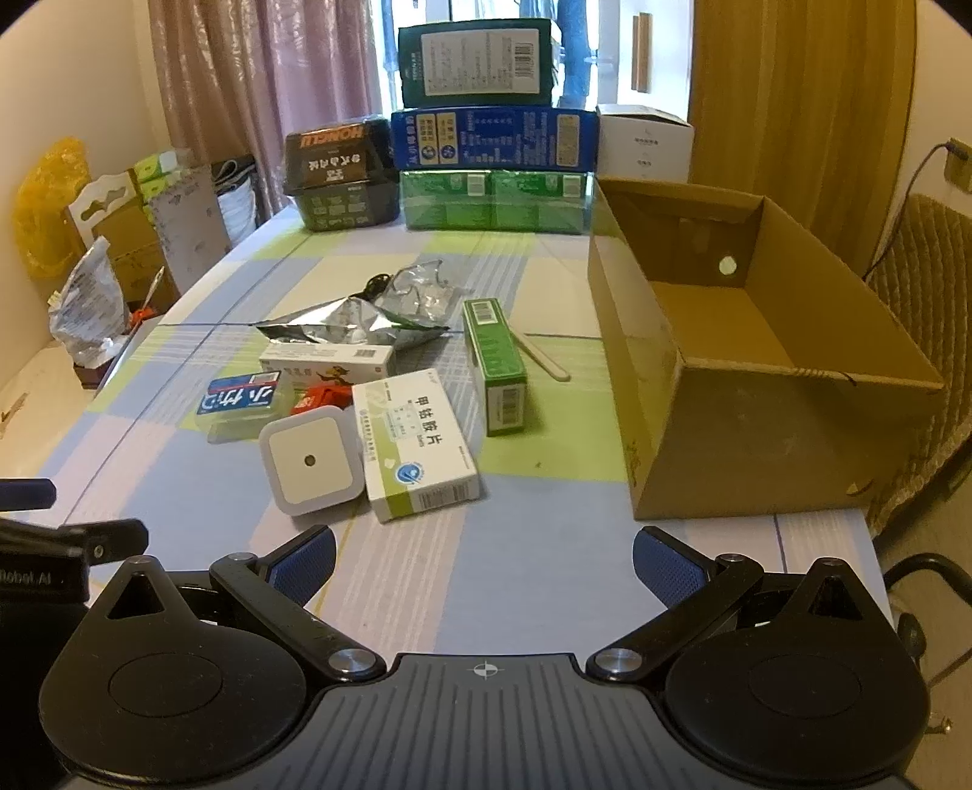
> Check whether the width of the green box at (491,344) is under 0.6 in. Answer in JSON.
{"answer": false}
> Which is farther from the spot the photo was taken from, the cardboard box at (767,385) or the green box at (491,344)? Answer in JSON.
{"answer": "green box"}
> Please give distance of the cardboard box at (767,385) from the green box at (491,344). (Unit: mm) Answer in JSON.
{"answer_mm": 201}
